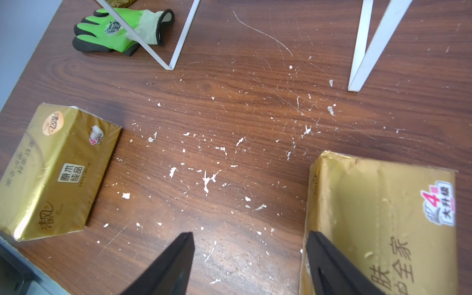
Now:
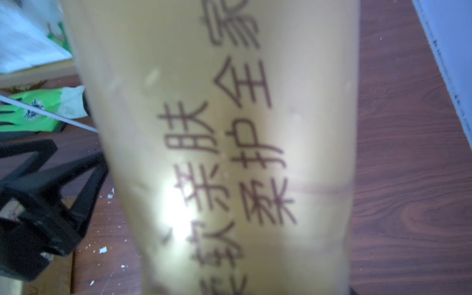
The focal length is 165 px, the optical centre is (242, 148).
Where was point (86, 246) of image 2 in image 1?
[113, 183]
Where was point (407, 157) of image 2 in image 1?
out of view
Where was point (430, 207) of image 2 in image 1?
out of view
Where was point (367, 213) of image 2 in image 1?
out of view
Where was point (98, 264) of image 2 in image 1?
[117, 208]
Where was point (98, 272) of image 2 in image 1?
[115, 217]
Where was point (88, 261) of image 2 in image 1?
[110, 201]
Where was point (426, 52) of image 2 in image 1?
out of view
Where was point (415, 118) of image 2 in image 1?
out of view
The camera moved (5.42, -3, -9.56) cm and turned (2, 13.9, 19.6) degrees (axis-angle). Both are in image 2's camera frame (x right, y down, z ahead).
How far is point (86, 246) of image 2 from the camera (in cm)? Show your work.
In image 1: (113, 183)
Lens distortion: small, but non-square pixels can throw off triangulation
Depth ≈ 30.2 cm
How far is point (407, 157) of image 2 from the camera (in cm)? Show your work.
In image 1: out of view, so can't triangulate
Depth ≈ 28.0 cm
